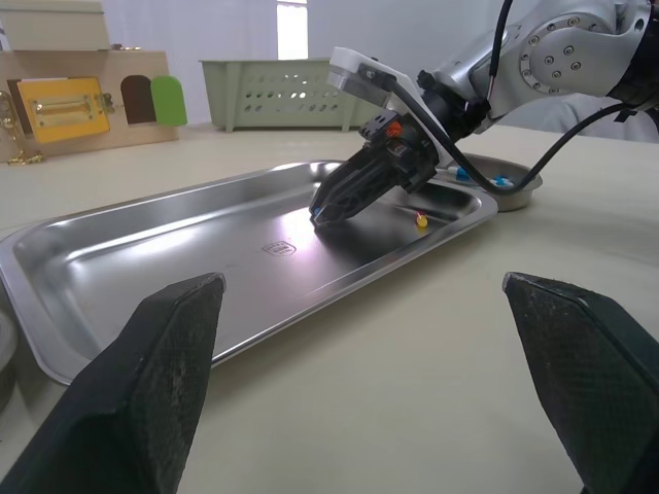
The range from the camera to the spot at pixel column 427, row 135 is 287 millimetres.
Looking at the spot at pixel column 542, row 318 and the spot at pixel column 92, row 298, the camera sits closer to the spot at pixel column 542, row 318.
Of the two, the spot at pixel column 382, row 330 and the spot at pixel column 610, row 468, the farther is the spot at pixel column 382, row 330.
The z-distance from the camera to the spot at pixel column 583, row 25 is 259 millimetres.
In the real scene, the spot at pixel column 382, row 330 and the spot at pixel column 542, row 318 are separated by 123 millimetres, point to point.
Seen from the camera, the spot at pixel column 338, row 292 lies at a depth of 200 millimetres.
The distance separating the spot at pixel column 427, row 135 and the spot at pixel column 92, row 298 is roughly 240 millimetres.
